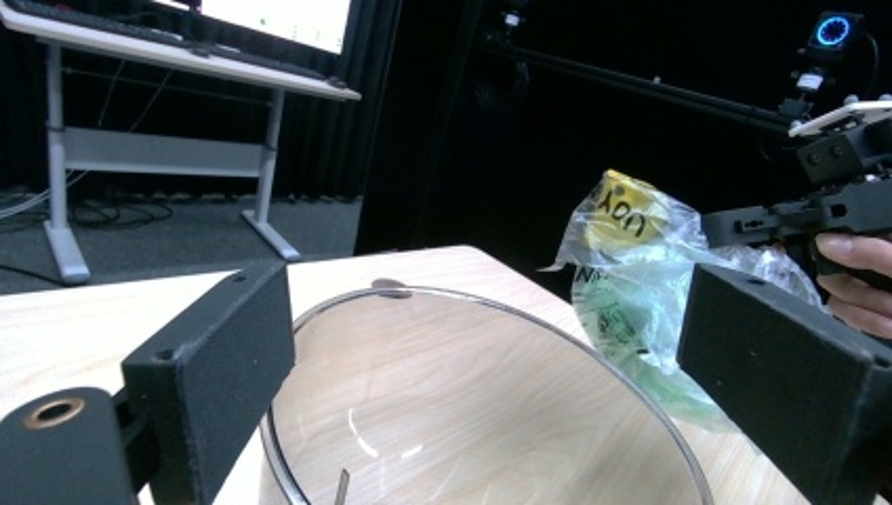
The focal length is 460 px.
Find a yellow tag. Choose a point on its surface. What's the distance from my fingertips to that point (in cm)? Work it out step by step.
Where the fingertips would meet: pixel (484, 283), depth: about 11.4 cm
Yellow tag: pixel (630, 217), depth: about 30.5 cm
Ahead = object depth - fingertip depth = 30.5 - 11.4 = 19.1 cm
Right of the fingertips: about 11.3 cm
Down from the fingertips: about -3.1 cm
Distance = sqrt(ahead^2 + right^2 + down^2) = sqrt(19.1^2 + 11.3^2 + (-3.1)^2) = 22.4 cm
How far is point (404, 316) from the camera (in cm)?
23.6
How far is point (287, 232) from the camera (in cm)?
226.4
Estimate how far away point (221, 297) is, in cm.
7.7
